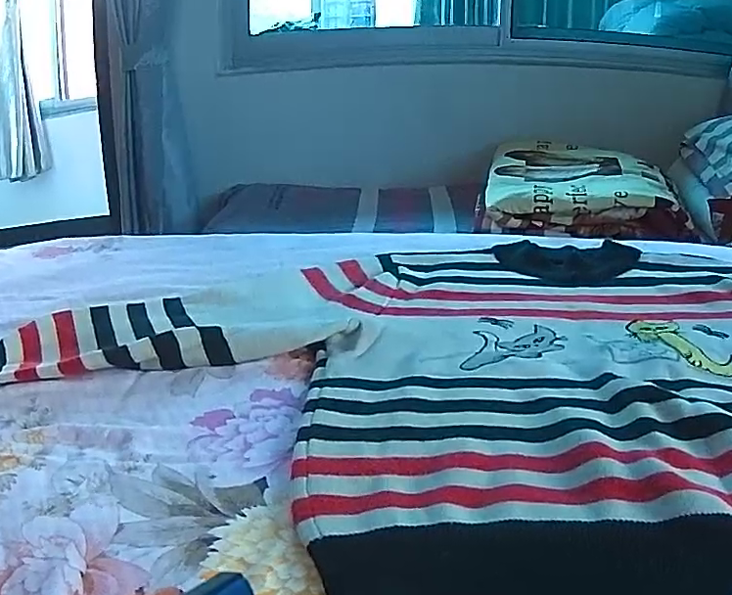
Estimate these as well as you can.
Input: For this image, determine the depth of the spot at column 319, row 407. I need it in millimetres. Digits only.
Output: 478
Input: Tell me the distance from the viewpoint to the spot at column 574, row 113. I need it in millimetres. Digits only.
Output: 2089
Input: Is it the case that the spot at column 166, row 121 is closer to the camera than the spot at column 114, row 433? (yes/no)
Output: no
Input: Which has the larger depth value, the spot at column 351, row 198 or the spot at column 250, row 456?
Output: spot at column 351, row 198
Input: Please estimate how far the spot at column 114, row 433 lies from the spot at column 351, row 198. I need it in millimetres. Digits only.
Output: 1645
Input: distance from camera to the spot at column 271, row 525? I need it in millimetres. Digits only.
Output: 379
Input: If I drew a straight line from the spot at column 271, row 525 to the spot at column 319, row 407, how long would it be? I need it in millimetres. Digits only.
Output: 113
